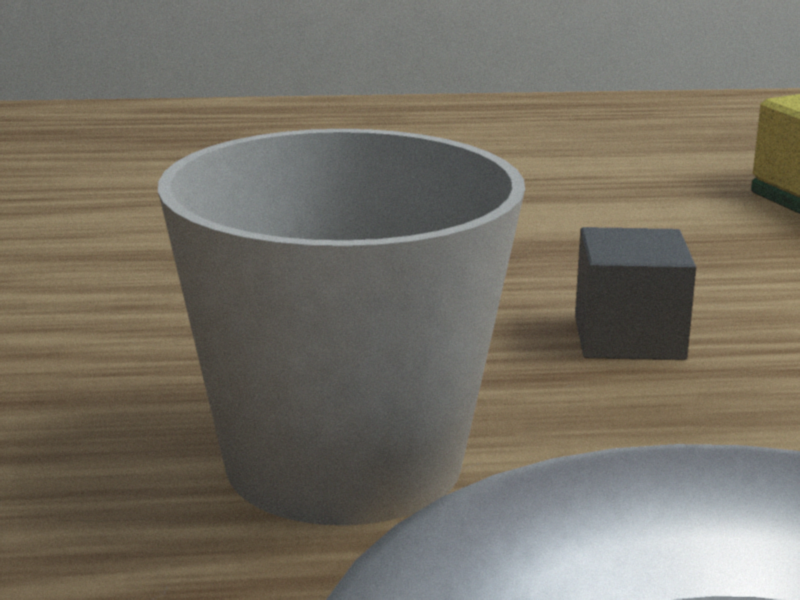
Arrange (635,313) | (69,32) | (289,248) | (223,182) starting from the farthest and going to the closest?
(69,32) → (635,313) → (223,182) → (289,248)

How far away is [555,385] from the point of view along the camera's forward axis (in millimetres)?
419

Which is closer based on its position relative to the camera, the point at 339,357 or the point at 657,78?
the point at 339,357

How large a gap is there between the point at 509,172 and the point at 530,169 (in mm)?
258

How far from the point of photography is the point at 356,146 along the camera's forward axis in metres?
0.38

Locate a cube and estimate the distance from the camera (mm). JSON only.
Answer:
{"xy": [634, 293], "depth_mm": 426}

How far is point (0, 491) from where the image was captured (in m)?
0.36

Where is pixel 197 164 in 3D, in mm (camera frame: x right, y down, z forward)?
(-51, -34, 361)

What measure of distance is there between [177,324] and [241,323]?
5.41 inches

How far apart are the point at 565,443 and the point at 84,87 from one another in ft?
1.63

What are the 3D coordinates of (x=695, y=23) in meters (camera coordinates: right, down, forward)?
(0.170, -0.159, 0.822)

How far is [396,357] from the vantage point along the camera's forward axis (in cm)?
32.3

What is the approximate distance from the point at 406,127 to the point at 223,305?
352 mm

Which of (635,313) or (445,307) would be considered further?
(635,313)

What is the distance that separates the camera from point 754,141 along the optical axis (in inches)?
25.56

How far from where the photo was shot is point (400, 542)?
1.001 ft

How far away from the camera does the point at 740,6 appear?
82.0 cm

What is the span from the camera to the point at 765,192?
574mm
